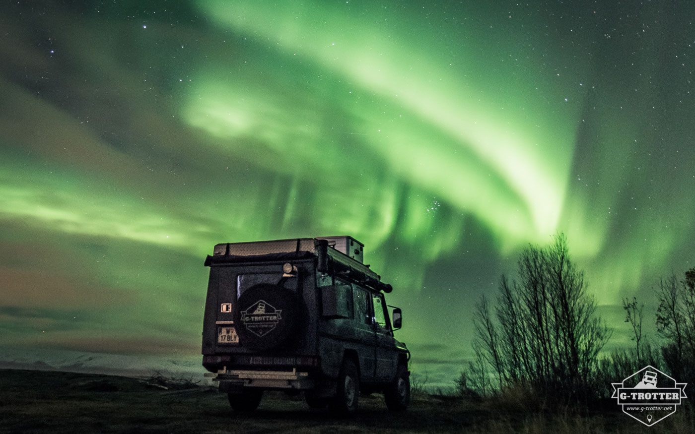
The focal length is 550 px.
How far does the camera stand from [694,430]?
8.52 metres

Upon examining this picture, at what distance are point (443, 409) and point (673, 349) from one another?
14.2 meters

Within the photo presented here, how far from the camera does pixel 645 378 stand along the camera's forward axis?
1827 centimetres

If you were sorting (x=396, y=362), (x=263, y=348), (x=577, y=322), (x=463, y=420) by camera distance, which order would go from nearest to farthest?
(x=263, y=348) → (x=463, y=420) → (x=396, y=362) → (x=577, y=322)

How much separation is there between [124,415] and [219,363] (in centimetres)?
196

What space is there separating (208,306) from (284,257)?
1941 millimetres

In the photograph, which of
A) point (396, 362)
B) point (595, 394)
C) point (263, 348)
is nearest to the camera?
point (263, 348)

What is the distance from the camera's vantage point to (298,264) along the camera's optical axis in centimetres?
1054

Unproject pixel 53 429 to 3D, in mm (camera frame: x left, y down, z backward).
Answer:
(3853, 2788, -7156)

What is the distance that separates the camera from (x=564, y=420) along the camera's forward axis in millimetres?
9828

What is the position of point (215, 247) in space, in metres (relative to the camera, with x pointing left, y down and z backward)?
(2.78, 0.65, -11.46)

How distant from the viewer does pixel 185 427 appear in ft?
26.2

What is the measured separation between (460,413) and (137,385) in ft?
31.3

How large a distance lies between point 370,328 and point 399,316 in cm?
176

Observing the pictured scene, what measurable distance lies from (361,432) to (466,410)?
25.2 ft

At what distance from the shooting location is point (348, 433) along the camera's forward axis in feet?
27.0

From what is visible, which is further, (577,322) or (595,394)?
(577,322)

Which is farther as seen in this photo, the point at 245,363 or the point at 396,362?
the point at 396,362

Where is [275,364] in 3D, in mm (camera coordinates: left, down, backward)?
(1340, 2764, -10188)

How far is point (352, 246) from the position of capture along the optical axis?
13133mm

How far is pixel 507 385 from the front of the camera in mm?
16938

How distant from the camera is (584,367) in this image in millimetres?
22125
